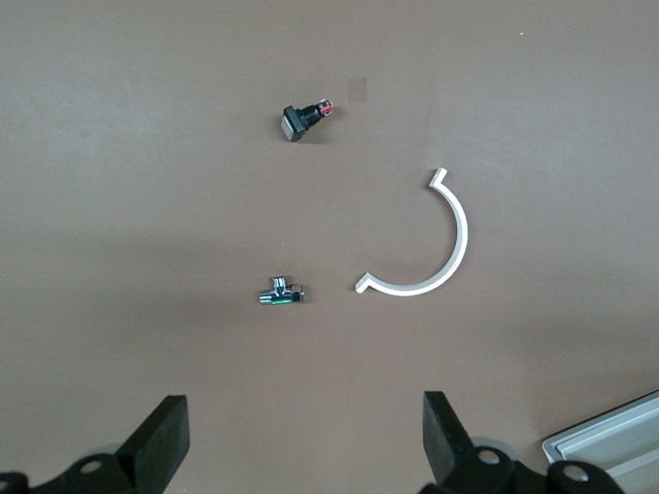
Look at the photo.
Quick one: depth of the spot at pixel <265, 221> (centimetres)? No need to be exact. The estimated depth of the spot at pixel <265, 221> from the camera is 53 centimetres.
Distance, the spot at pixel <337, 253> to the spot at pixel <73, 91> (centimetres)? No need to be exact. The spot at pixel <337, 253> and the spot at pixel <73, 91> sit about 40 centimetres from each other.
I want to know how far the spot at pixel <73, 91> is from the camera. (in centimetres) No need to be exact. Seen from the camera, the spot at pixel <73, 91> lies at a depth of 51 centimetres.
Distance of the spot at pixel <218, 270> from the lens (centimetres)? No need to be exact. In this image, the depth of the spot at pixel <218, 270> is roughly 54 centimetres.
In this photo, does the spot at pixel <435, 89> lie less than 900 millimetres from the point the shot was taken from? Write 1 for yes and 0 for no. 1
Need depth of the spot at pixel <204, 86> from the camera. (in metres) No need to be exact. The distance from the camera to the spot at pixel <204, 86> is 0.51 metres.
